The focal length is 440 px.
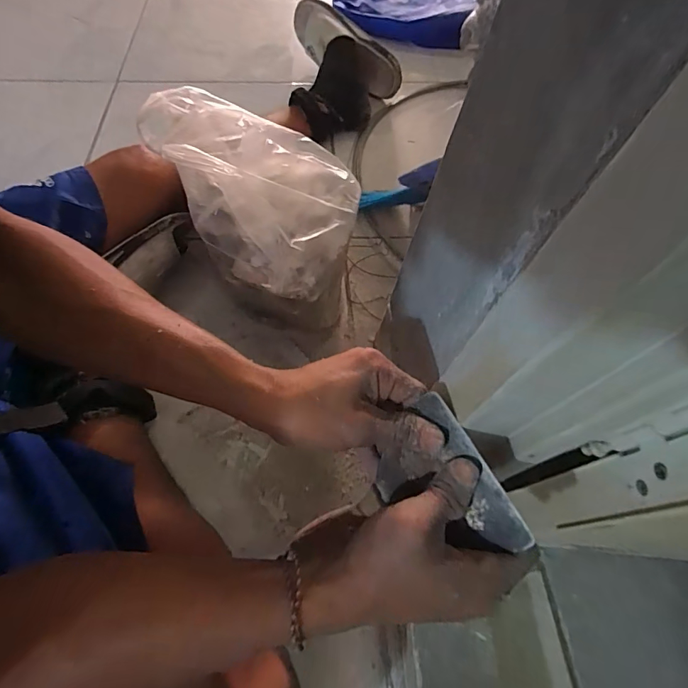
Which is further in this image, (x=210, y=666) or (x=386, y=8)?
(x=386, y=8)

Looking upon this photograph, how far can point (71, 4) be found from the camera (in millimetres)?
876

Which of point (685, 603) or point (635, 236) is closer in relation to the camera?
point (635, 236)

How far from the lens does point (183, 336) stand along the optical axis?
28.3cm

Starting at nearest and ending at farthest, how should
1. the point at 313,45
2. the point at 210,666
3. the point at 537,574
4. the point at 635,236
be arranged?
the point at 635,236 → the point at 210,666 → the point at 537,574 → the point at 313,45

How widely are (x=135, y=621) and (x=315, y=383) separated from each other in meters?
0.17

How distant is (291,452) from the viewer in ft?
1.59

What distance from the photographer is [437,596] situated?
0.858 feet

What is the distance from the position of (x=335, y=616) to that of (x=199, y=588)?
80 mm

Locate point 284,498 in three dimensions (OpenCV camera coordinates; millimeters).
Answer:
(-65, 150, 461)

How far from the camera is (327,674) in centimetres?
41.4

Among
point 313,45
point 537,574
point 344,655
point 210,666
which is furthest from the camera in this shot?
point 313,45

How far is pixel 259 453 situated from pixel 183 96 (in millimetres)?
412

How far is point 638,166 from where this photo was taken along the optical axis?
146 mm

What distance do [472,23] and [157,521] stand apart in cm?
86.4

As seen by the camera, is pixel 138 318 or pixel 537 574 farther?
pixel 537 574

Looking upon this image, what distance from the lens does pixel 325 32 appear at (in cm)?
72.2

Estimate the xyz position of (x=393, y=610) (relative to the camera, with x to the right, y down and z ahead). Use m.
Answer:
(0.023, 0.142, 0.268)

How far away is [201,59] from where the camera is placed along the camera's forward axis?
2.647 ft

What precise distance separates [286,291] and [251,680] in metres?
0.30

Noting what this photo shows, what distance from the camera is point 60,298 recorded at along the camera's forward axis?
0.26 meters

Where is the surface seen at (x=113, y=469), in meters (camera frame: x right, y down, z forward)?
(-0.198, 0.104, 0.370)

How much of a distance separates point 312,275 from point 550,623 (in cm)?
38.2
